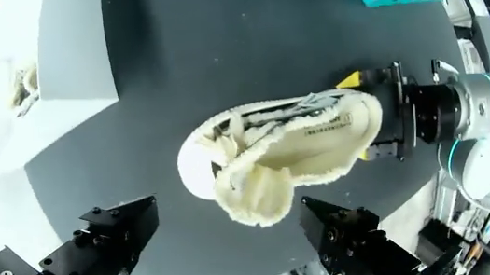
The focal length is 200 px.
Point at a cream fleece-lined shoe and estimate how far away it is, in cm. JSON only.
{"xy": [245, 159], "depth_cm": 17.0}
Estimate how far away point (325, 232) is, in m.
0.078
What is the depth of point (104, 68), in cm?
22.3
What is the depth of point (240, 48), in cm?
23.8
